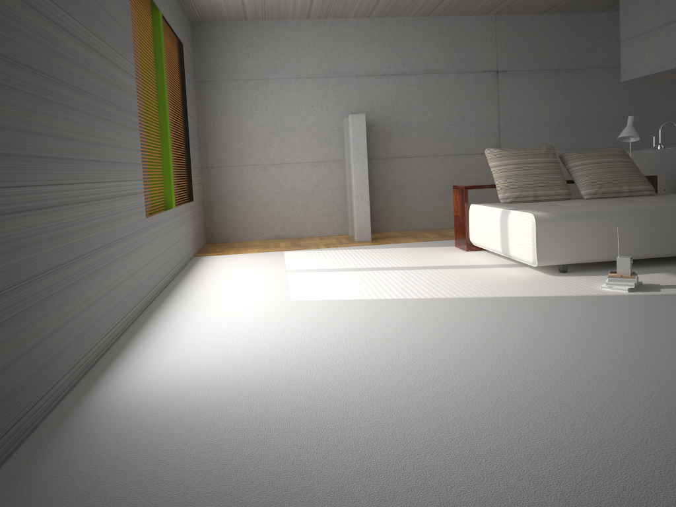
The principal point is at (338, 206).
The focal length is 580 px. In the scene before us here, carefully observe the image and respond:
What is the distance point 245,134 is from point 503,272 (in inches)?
181

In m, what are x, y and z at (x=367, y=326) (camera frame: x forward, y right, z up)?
(3.57, 0.18, -0.73)

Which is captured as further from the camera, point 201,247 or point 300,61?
point 300,61

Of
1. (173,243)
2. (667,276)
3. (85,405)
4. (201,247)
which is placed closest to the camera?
(85,405)

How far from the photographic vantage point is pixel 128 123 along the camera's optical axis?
13.6 feet

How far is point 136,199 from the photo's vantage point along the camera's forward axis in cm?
425

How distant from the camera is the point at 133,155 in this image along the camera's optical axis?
13.9 ft

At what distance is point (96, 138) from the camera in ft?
11.0

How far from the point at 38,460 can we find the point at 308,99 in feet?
22.6

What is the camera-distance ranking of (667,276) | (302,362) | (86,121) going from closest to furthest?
(302,362)
(86,121)
(667,276)

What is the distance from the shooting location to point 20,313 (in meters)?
2.24

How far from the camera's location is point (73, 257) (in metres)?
2.86

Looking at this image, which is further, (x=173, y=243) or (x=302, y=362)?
(x=173, y=243)

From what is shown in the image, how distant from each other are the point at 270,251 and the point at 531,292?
146 inches

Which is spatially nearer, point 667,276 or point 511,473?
point 511,473

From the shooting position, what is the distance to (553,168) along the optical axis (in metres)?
6.23

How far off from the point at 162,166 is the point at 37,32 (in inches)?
127

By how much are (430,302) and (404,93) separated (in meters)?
5.08

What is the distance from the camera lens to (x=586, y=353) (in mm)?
2873

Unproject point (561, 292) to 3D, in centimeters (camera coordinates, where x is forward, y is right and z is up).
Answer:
(421, 161, -62)

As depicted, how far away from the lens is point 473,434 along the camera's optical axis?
6.83 ft

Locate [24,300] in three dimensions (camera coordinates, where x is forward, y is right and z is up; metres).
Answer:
(2.28, -1.22, -0.36)

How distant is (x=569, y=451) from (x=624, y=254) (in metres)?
3.39
